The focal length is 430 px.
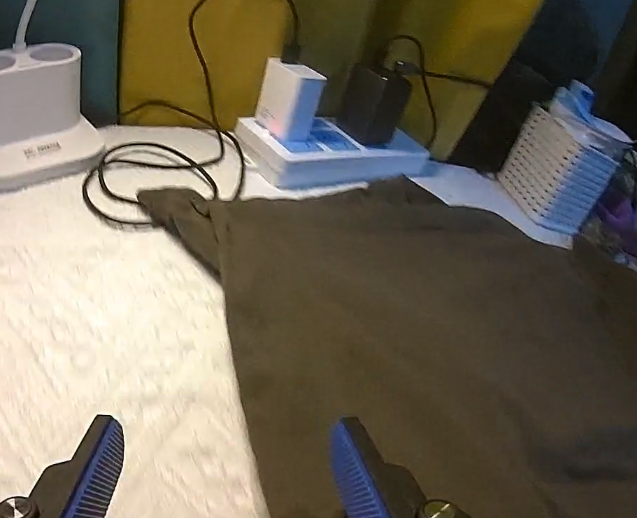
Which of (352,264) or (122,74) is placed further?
(122,74)

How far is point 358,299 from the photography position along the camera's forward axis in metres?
0.230

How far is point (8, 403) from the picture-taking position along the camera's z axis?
0.423ft

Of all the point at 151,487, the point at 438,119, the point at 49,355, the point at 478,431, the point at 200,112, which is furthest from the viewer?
the point at 438,119

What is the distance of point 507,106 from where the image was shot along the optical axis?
0.424m

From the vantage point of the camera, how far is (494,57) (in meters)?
0.359

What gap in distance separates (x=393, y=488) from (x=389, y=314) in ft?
0.493

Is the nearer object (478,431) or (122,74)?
(478,431)

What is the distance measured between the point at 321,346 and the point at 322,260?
0.064 meters

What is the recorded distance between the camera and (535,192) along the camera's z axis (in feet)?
1.434

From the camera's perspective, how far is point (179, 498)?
13.2 cm

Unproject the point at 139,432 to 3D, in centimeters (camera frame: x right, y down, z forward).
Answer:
(-6.9, 6.7, 14.5)

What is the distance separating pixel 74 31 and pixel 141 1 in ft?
0.178

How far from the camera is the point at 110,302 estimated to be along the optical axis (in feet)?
0.609

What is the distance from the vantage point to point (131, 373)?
16.3 cm

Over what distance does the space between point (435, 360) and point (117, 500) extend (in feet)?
0.544

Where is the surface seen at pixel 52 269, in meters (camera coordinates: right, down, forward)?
(-0.134, 0.002, 0.187)
